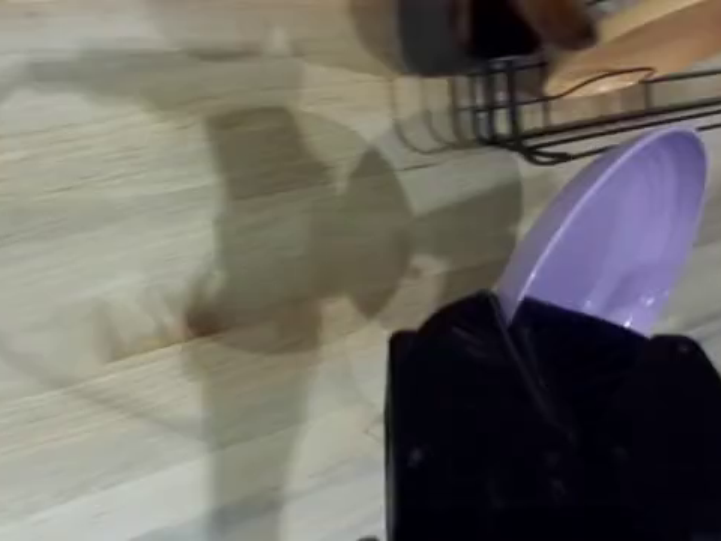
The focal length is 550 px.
<question>quick check: the spot at [403, 215] or the spot at [20, 367] closer to cam? Reply in plain English.</question>
<answer>The spot at [20, 367] is the nearer one.</answer>
<question>quick check: the spot at [505, 181] or the spot at [114, 326] closer to cam? Reply in plain English.</question>
<answer>The spot at [114, 326] is the nearer one.</answer>
<question>Let me know the depth of the spot at [108, 142]. A rough figure will do. Reply in plain English.</question>
<answer>Its depth is about 368mm.</answer>
<question>At what distance from the camera does the spot at [113, 224] appear? A rough figure will do. Reply in plain English.</question>
<answer>Its depth is about 375mm.</answer>
<question>The spot at [187, 293]: less than 600mm from camera? (yes/no)</question>
<answer>Yes</answer>
<question>How far off is the spot at [20, 367] from the spot at [505, 181]? A rough figure will do. Reply in plain English.</question>
<answer>Just about 396mm.</answer>
